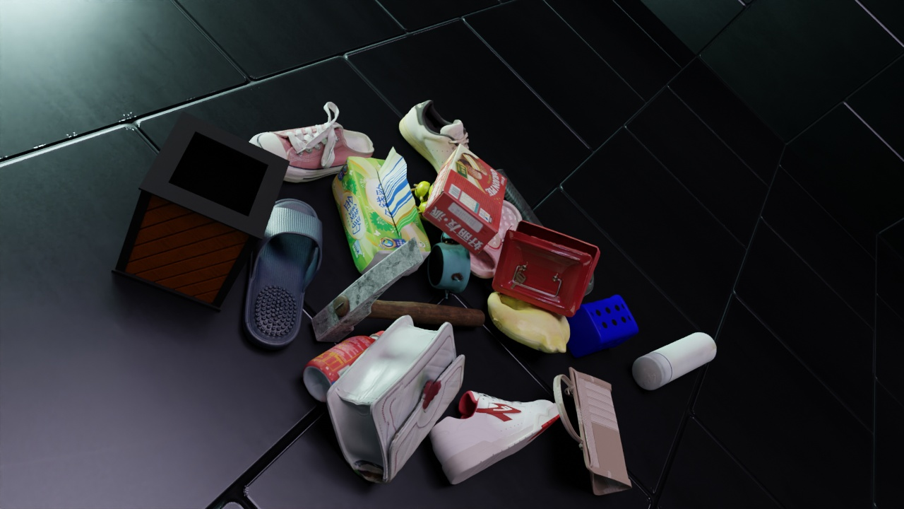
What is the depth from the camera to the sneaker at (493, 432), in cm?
96.0
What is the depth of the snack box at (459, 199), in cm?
111.6
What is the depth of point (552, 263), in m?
1.080
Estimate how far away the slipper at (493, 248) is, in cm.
121.0
